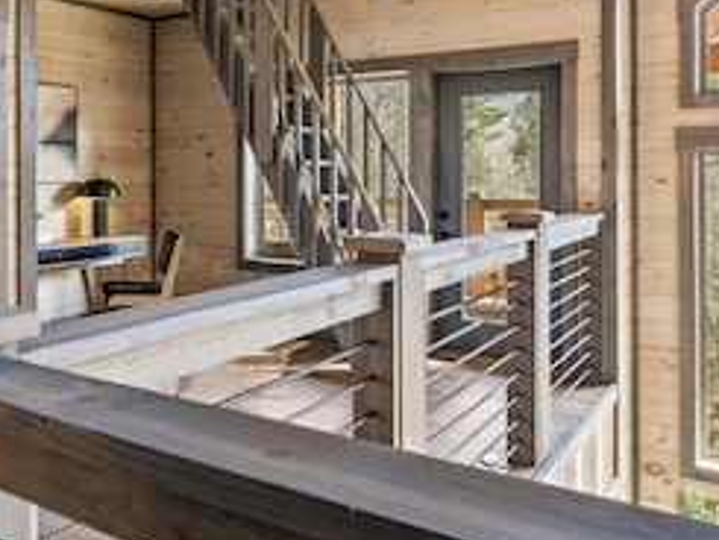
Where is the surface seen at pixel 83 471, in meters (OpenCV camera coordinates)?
(-0.29, 0.21, 0.85)

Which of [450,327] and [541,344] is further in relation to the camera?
[450,327]

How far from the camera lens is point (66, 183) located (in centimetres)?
561

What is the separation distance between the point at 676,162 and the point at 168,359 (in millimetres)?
3894

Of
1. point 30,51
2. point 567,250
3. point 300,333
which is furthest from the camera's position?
point 567,250

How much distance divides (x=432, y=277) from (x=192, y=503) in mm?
1691

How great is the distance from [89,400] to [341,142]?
4266 mm

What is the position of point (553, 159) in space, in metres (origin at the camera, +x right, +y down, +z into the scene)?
(1.09, -0.66, 4.87)

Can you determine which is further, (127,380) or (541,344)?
(541,344)

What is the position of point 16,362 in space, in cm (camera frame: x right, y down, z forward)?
(-45, 12, 104)

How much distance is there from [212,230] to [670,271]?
3105 mm

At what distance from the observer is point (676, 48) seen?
15.1ft

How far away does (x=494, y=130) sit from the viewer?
16.6 ft

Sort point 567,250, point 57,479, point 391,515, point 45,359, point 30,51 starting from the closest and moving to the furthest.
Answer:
point 391,515 → point 57,479 → point 45,359 → point 30,51 → point 567,250

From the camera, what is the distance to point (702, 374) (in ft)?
15.8

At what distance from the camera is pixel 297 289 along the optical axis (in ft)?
5.65

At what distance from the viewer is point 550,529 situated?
2.18 ft

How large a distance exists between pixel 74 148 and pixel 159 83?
38.3 inches

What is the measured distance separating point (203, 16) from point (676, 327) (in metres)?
3.20

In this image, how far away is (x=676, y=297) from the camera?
4772mm

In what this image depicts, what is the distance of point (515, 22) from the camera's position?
4749mm

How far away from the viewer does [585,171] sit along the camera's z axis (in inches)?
185
